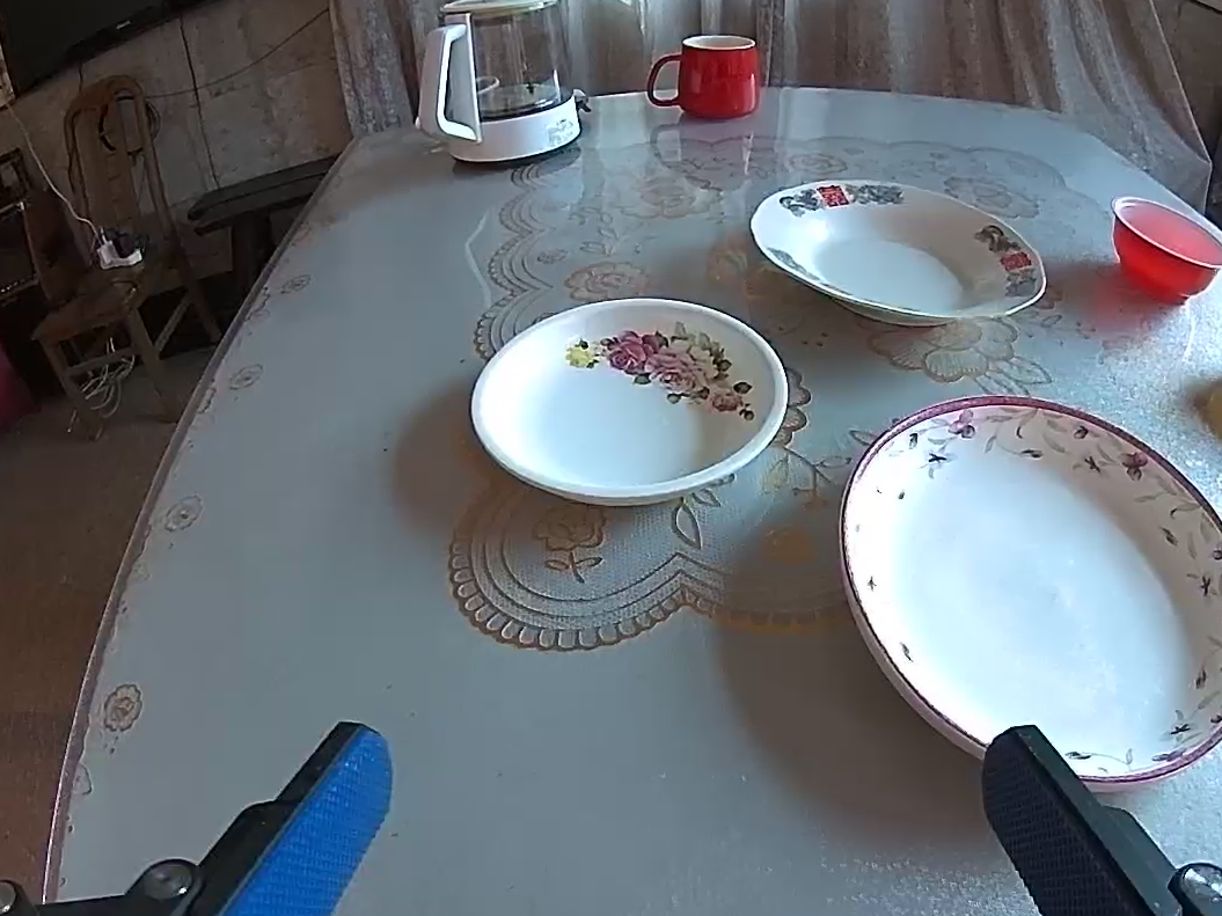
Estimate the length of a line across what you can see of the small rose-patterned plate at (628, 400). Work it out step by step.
True size ≈ 15.2 cm
Opposite edges: (472, 402), (789, 402)
Size in the image = 789 - 472 = 317 px
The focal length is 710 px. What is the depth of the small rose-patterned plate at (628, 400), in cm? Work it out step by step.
Distance from the camera = focal length × true size / size in the image = 710 × 15.2 / 317 = 34.0 cm
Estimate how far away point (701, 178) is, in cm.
57.1
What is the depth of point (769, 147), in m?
0.625
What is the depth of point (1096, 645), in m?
0.264
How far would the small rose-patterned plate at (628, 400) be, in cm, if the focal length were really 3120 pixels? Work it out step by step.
Distance from the camera = focal length × true size / size in the image = 3120 × 15.2 / 317 = 149.6 cm
